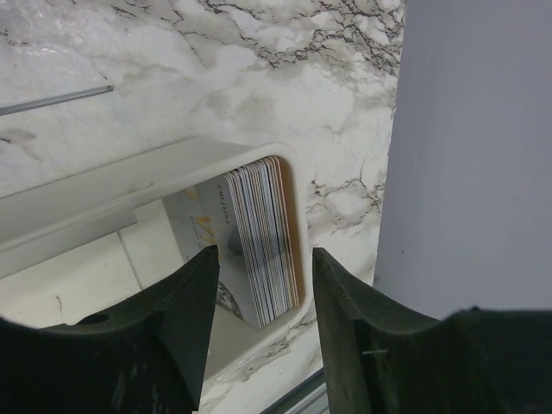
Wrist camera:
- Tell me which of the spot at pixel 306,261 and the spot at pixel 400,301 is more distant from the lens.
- the spot at pixel 400,301
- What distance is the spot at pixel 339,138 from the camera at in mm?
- approximately 242 mm
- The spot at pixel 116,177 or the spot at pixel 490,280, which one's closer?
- the spot at pixel 116,177
